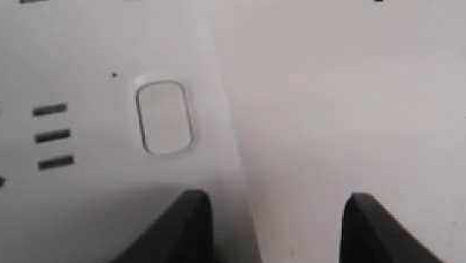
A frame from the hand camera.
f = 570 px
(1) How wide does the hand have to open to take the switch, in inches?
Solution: That'd be about 0.5 inches.
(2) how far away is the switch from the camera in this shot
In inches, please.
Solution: Roughly 5.3 inches.
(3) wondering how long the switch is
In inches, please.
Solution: I'd put the switch at 0.7 inches.
